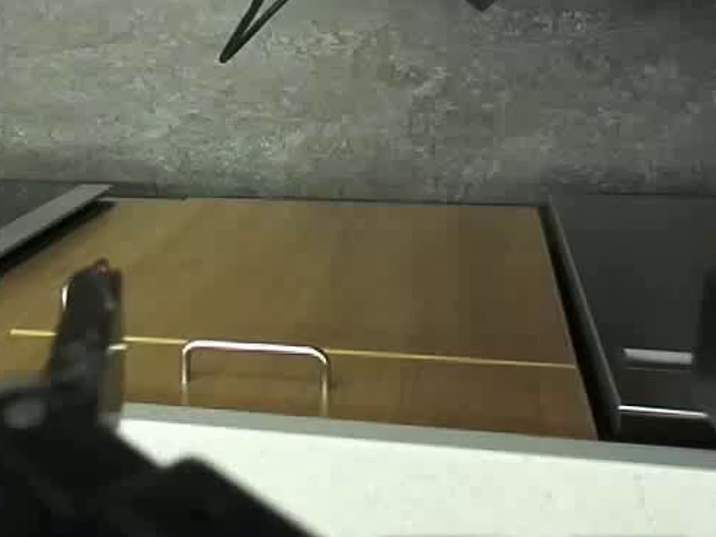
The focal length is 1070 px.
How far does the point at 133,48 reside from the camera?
1545mm

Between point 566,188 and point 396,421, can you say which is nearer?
point 396,421

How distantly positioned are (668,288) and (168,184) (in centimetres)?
82.3

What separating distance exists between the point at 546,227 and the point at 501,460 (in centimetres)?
77.4

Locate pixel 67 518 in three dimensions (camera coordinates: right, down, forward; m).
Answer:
(-0.027, 0.023, 0.097)

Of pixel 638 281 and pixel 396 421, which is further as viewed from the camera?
pixel 638 281

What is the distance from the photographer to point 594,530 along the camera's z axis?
65.4cm

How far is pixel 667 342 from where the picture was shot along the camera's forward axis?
850mm

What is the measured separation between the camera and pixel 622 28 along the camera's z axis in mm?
1468

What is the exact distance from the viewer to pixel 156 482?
0.318ft

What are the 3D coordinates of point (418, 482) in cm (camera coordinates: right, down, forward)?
(3.3, 12.6, 66.3)

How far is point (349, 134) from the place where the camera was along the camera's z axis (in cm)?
153.7

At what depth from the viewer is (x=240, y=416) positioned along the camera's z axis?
68.8 cm

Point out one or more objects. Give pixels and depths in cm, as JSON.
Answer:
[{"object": "desk", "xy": [496, 495], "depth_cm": 65.9}]

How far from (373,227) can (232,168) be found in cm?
32.6

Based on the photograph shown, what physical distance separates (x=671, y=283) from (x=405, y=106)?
23.26 inches

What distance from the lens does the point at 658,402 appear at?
28.87 inches

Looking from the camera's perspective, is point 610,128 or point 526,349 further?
point 610,128
